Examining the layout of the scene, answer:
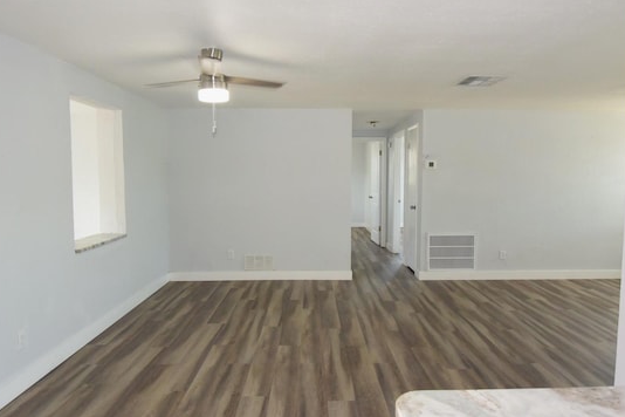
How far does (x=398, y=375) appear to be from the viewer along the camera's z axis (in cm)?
261

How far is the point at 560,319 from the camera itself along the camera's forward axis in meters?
3.64

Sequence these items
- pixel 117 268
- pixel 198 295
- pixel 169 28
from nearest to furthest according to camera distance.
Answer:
1. pixel 169 28
2. pixel 117 268
3. pixel 198 295

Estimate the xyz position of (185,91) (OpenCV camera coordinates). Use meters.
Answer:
(-1.31, -1.20, 3.77)

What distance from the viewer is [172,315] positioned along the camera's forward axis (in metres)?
3.77

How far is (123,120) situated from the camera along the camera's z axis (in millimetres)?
3741

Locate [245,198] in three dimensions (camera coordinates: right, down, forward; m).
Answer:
(-0.90, -0.14, 4.91)

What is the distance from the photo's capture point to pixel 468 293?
14.5 feet

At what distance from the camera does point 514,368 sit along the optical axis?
2700 millimetres

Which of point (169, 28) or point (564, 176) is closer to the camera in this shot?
point (169, 28)

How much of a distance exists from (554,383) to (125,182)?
4109 millimetres

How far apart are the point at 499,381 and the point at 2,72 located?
380 centimetres

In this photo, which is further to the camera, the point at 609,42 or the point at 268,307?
the point at 268,307

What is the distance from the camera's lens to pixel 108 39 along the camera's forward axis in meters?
2.31

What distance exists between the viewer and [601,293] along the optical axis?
4.39 meters

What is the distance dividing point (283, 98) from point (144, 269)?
2.54m

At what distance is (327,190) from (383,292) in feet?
4.88

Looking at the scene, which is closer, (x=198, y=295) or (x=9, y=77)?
(x=9, y=77)

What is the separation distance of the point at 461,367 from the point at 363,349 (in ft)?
2.46

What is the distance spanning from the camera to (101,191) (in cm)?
384

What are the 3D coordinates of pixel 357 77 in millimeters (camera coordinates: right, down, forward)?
(394, -1141, 3166)

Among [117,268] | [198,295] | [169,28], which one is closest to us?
[169,28]

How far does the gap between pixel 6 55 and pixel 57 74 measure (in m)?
0.47
